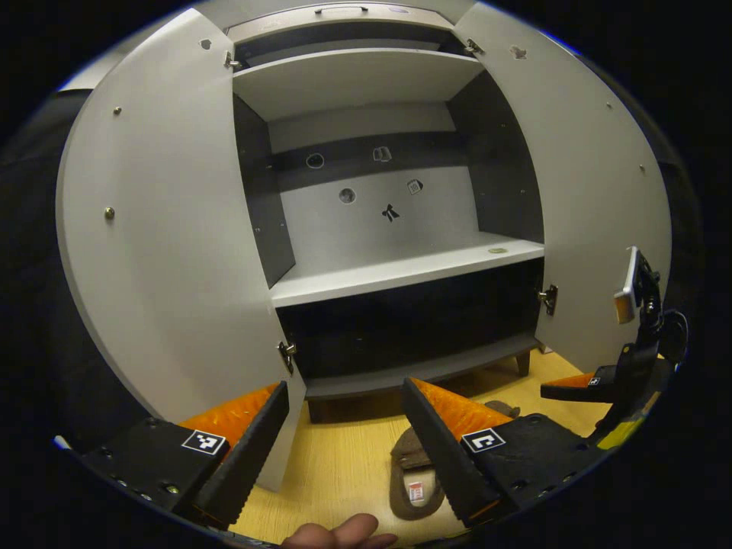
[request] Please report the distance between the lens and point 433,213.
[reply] Approximately 546 mm
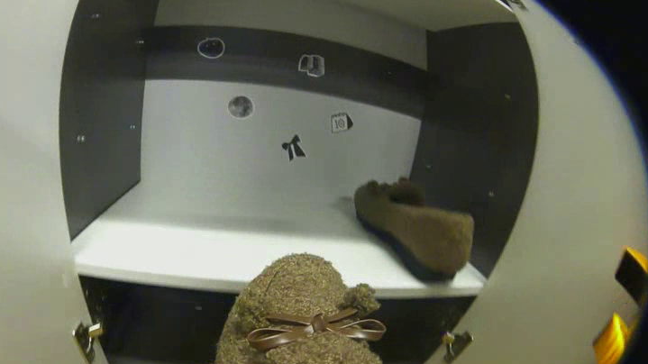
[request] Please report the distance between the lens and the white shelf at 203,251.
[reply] Approximately 250 mm
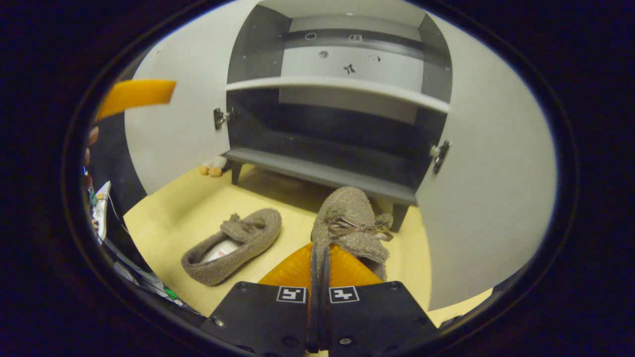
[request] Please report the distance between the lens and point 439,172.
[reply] Approximately 198 mm
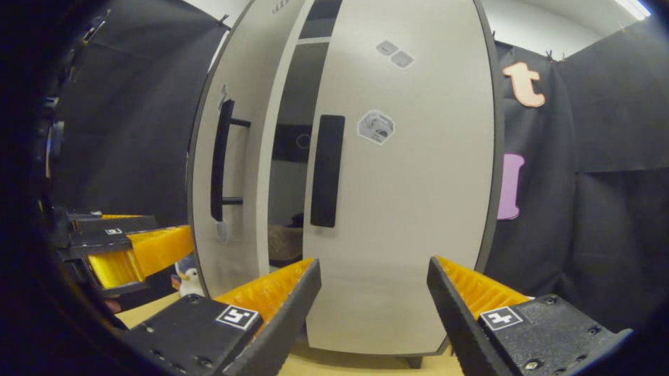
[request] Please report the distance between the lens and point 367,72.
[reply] Approximately 267 mm
